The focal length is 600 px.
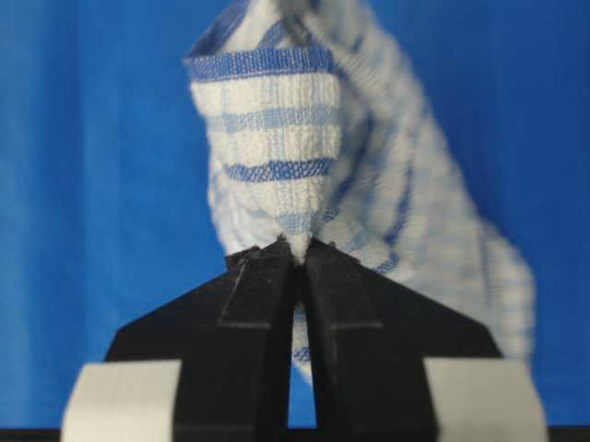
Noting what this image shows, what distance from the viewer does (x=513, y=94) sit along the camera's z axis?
1.064ft

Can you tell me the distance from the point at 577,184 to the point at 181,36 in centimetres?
22.5

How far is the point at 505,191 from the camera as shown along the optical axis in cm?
32.2

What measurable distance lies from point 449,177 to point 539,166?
0.190 feet

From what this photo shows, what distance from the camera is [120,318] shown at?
0.30m

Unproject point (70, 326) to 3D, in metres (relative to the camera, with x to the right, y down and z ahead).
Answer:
(-0.109, 0.047, 0.294)

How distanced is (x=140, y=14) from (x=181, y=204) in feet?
0.32

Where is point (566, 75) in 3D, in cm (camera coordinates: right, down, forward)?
(15.0, -8.4, 32.6)

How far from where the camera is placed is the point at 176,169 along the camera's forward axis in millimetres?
301

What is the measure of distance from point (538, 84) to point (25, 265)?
0.28 meters

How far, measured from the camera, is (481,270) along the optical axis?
0.31 metres

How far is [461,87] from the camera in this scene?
32.2cm

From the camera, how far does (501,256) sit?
312 mm

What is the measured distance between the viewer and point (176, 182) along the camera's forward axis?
30.1cm
